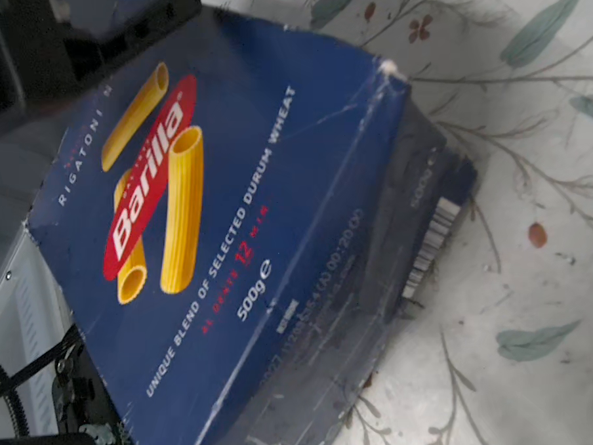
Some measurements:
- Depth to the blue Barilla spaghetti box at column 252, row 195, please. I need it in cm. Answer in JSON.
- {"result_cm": 14.0}
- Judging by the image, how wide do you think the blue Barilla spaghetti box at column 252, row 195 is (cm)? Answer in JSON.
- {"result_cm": 13.8}
